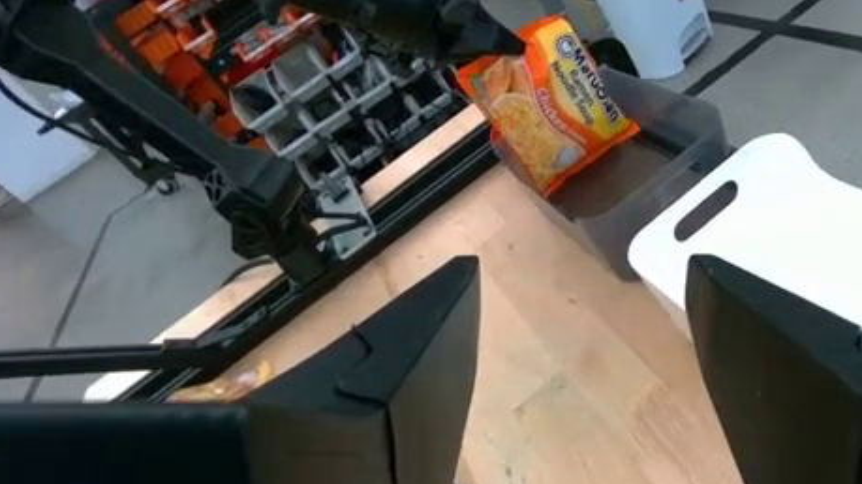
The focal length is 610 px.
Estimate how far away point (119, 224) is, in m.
4.05
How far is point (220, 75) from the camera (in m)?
2.17
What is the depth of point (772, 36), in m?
2.21
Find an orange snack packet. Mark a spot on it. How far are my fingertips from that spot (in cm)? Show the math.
Where the fingertips would meet: at (582, 278), depth ≈ 10.9 cm
Orange snack packet: at (539, 94), depth ≈ 55.2 cm
Ahead = object depth - fingertip depth = 55.2 - 10.9 = 44.3 cm
Right of the fingertips ≈ 0.5 cm
Down from the fingertips ≈ -9.1 cm
Straight-line distance = √(ahead² + right² + down²) = √(44.3² + 0.5² + (-9.1)²) = 45.2 cm
